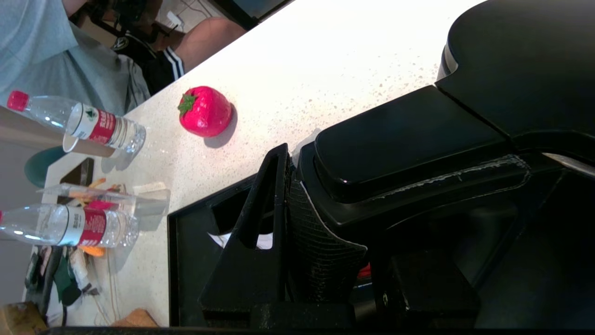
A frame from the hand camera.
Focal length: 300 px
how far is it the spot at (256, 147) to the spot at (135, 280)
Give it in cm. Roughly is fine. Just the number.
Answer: 33
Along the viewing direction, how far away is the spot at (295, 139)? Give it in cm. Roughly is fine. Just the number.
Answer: 39
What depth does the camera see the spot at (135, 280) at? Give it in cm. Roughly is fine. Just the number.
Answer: 53
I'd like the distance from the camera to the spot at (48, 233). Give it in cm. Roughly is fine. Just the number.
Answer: 46
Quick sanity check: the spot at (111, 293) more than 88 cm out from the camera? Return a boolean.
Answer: false
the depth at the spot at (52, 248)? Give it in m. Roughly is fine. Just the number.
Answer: 0.72
